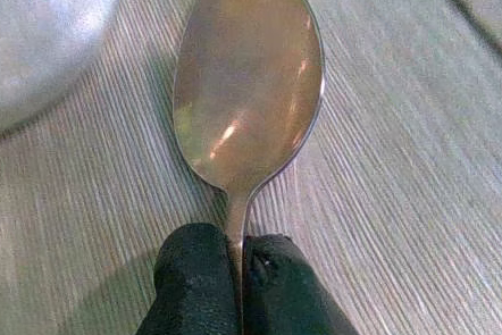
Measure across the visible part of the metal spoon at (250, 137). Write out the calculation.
Real size ~ 3.1 cm
Edge pixels: (173, 117), (297, 150)
Apparent size = sqrt((297 - 173)**2 + (150 - 117)**2) = 128 px
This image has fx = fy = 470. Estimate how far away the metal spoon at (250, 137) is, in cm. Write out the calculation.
Depth = focal length * real size / apparent size = 470 * 3.1 / 128 = 11.4 cm
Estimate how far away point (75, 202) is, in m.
0.124
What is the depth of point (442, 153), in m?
0.121
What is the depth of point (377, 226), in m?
0.116
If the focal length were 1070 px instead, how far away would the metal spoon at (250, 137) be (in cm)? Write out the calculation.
Depth = focal length * real size / apparent size = 1070 * 3.1 / 128 = 25.9 cm
